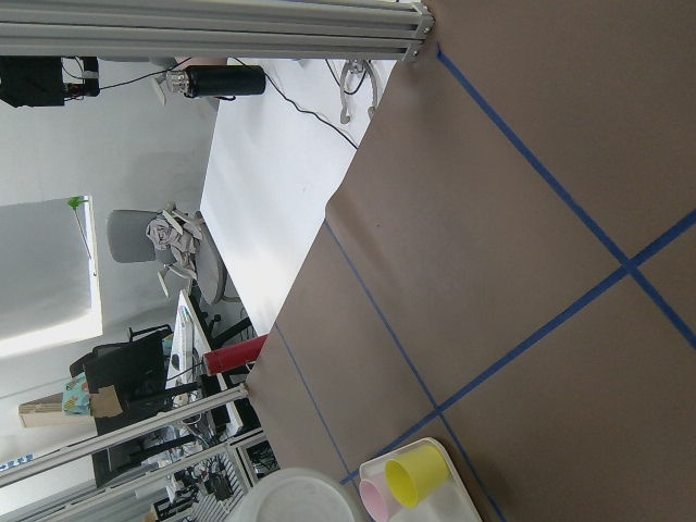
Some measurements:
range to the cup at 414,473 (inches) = 29
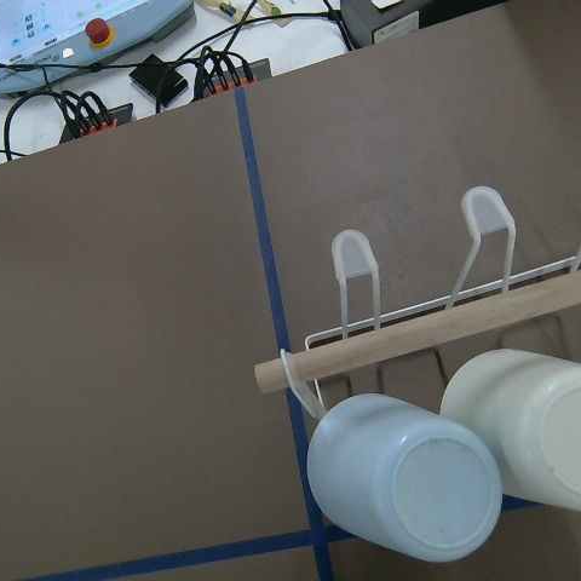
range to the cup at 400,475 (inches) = 9
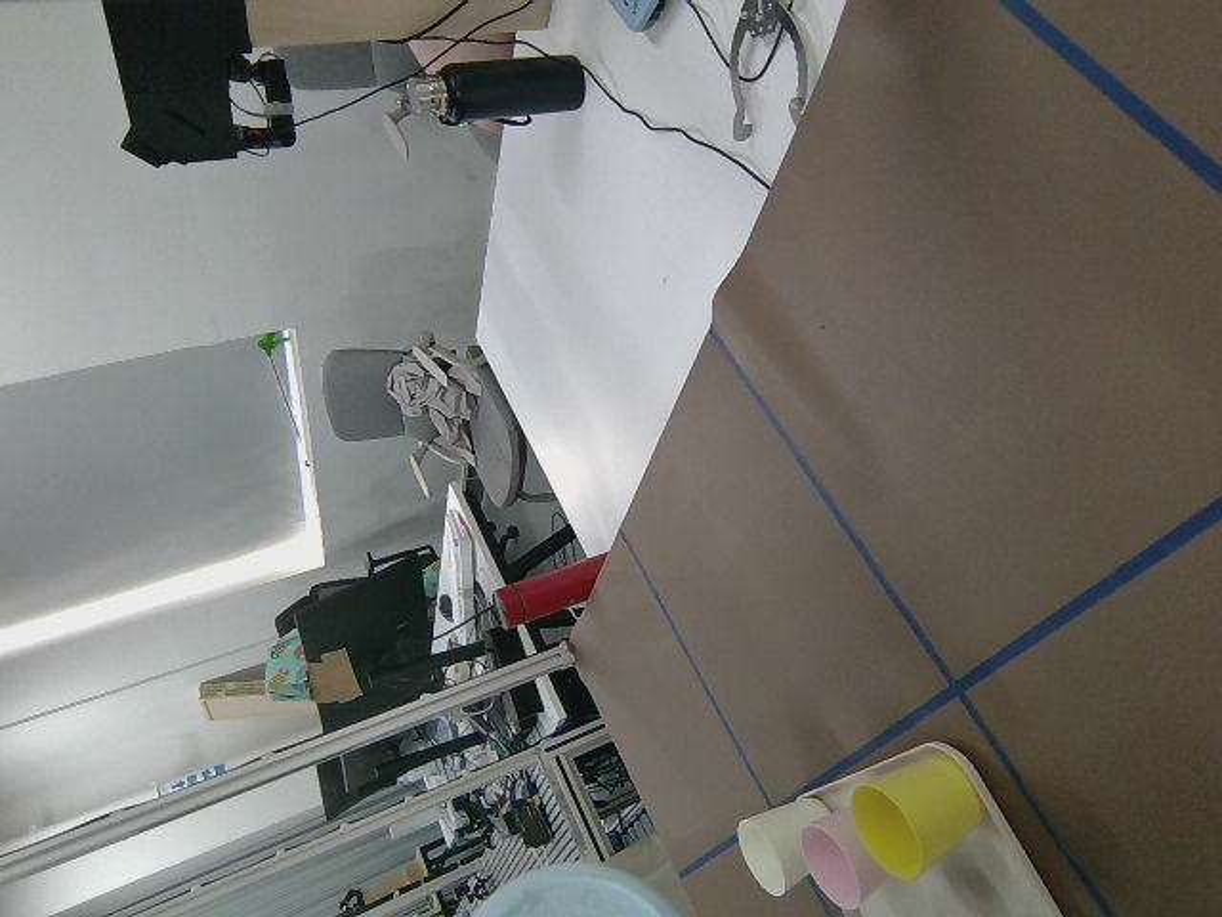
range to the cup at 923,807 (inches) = 26
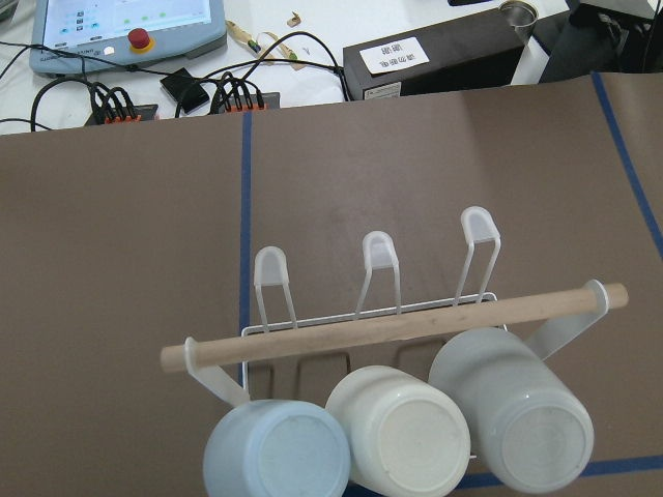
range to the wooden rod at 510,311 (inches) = 10
